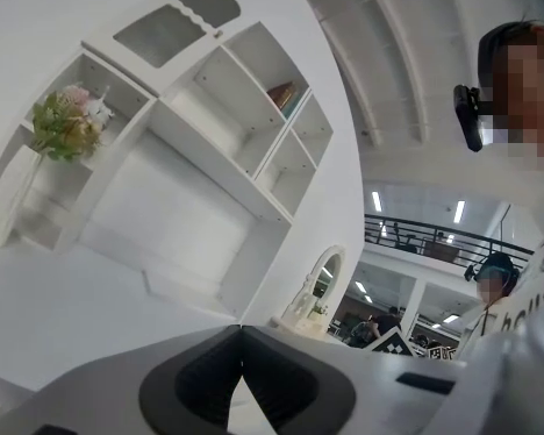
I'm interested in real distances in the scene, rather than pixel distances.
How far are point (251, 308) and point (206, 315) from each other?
562 millimetres

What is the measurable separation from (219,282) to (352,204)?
66.32 inches

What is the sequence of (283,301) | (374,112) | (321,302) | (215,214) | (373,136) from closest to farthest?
(215,214) → (283,301) → (321,302) → (374,112) → (373,136)

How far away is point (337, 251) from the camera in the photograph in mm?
1712

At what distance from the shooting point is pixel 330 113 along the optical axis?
4.700ft

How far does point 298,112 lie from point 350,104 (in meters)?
5.452

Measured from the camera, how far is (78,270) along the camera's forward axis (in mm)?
275

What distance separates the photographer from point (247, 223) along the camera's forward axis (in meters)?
0.941

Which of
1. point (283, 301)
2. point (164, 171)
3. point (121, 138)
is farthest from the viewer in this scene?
point (283, 301)

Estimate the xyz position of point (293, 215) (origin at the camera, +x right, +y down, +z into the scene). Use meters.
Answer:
(0.101, -0.009, 0.835)

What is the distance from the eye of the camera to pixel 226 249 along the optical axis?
0.865m

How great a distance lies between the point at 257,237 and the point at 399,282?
193.14 inches

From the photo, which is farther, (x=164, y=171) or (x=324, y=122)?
(x=324, y=122)

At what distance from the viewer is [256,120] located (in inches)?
30.70

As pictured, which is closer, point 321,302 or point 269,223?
point 269,223

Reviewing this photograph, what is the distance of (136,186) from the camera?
1.822ft

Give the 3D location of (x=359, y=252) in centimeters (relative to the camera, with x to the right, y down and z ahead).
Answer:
(125.6, 47.5, 240.1)

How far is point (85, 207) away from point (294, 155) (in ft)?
2.909

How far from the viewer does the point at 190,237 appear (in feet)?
2.382

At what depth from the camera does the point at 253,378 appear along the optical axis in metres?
0.078

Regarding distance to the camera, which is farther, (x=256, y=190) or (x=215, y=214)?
(x=215, y=214)

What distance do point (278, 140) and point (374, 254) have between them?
431.5cm

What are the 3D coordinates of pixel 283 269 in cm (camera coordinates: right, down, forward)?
(8.4, 36.3, 121.3)
